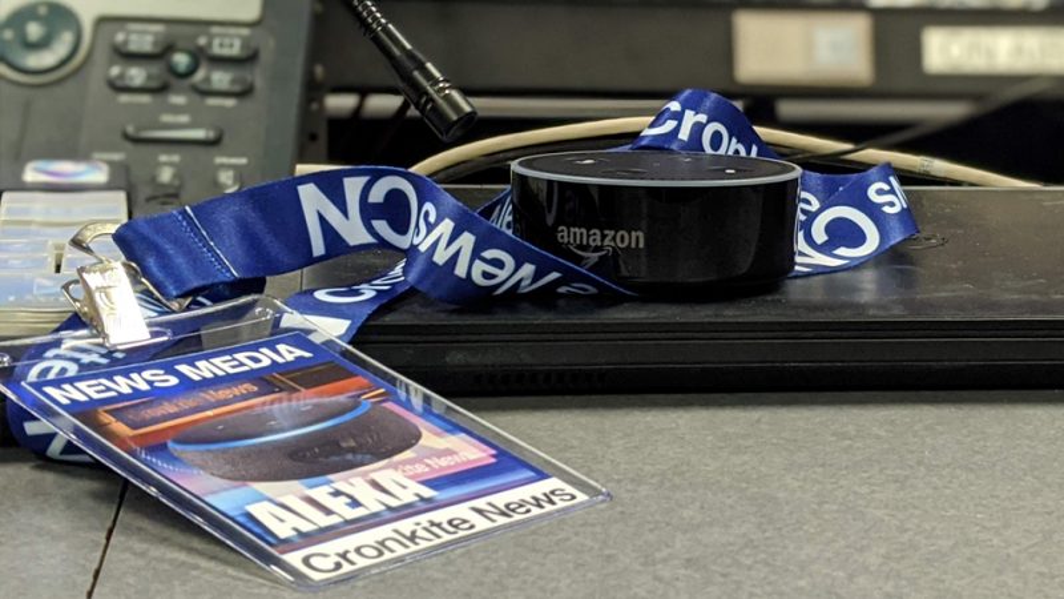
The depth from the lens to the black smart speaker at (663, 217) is 24.9 inches.
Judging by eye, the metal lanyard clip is 24.1 inches from the camera.
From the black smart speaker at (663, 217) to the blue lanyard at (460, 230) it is 2.3 inches.
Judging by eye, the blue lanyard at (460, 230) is 25.2 inches from the camera.
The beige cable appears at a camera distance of 31.4 inches.
